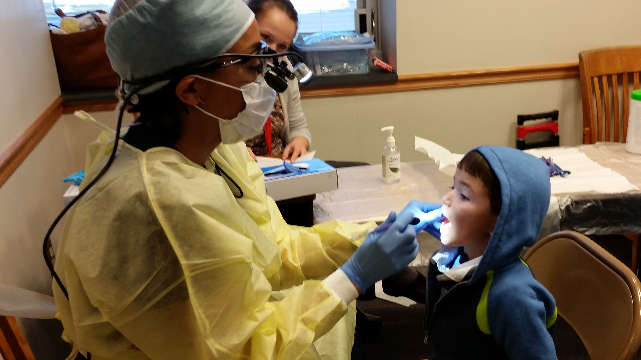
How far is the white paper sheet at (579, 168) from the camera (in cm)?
187.2
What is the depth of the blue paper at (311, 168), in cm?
163.8
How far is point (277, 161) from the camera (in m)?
1.766
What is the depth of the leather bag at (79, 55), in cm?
252.1
